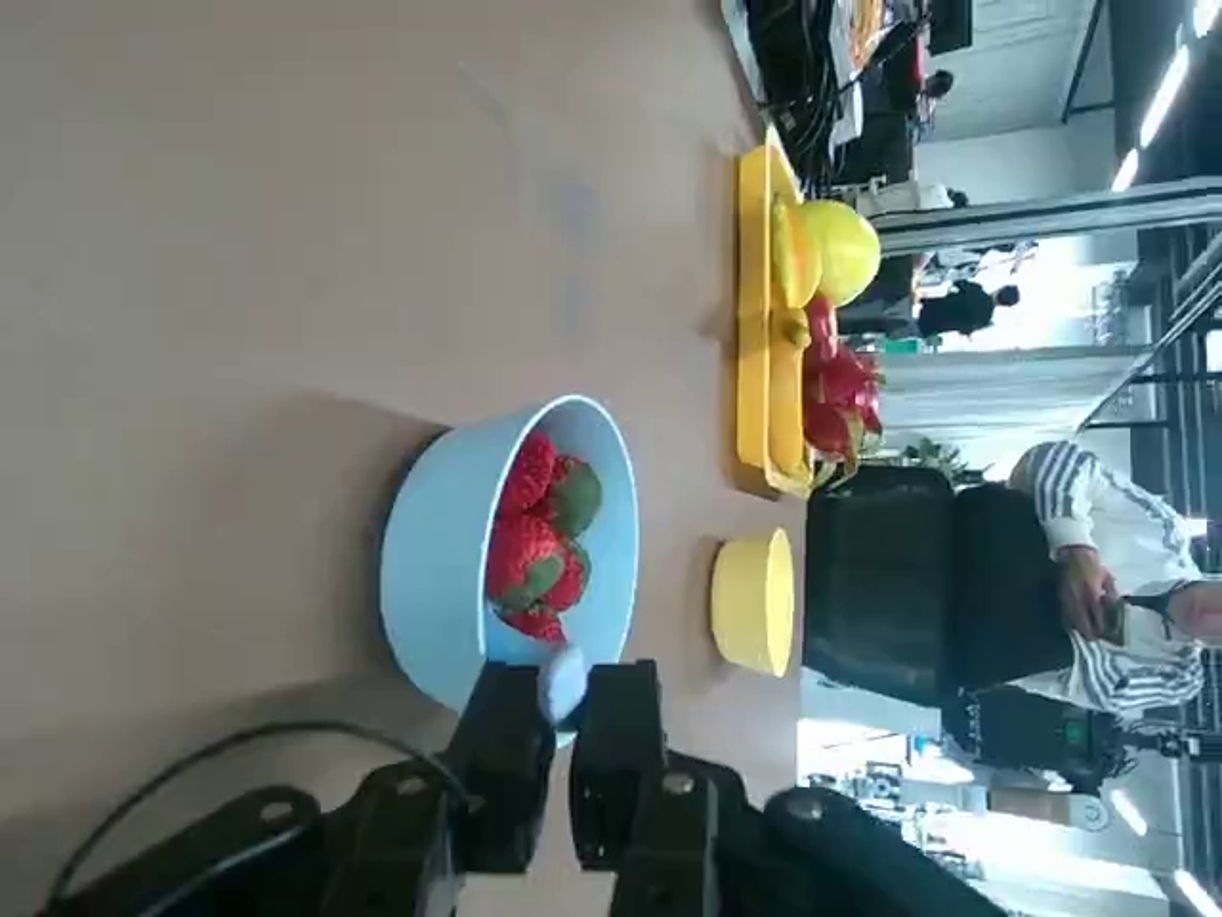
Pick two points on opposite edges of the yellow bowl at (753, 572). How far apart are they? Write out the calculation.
True size ≈ 9.9 cm
Edge pixels: (752, 539), (752, 669)
Apparent size = 669 − 539 = 130 px
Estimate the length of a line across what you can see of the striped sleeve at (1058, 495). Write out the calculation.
True size ≈ 12.1 cm
Edge pixels: (1033, 498), (1099, 491)
Apparent size = √((1099 − 1033)² + (498 − 491)²) = 66 px
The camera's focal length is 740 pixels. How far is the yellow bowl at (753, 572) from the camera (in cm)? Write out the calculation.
Depth = focal length × true size / apparent size = 740 × 9.9 / 130 = 56.4 cm
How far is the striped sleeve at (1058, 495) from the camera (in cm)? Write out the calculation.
Depth = focal length × true size / apparent size = 740 × 12.1 / 66 = 135.7 cm
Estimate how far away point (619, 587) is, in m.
0.30
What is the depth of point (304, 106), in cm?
20.8
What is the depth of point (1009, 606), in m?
1.36
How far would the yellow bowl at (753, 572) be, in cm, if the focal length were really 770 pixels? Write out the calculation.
Depth = focal length × true size / apparent size = 770 × 9.9 / 130 = 58.6 cm
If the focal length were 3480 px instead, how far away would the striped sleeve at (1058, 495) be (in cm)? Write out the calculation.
Depth = focal length × true size / apparent size = 3480 × 12.1 / 66 = 638.0 cm
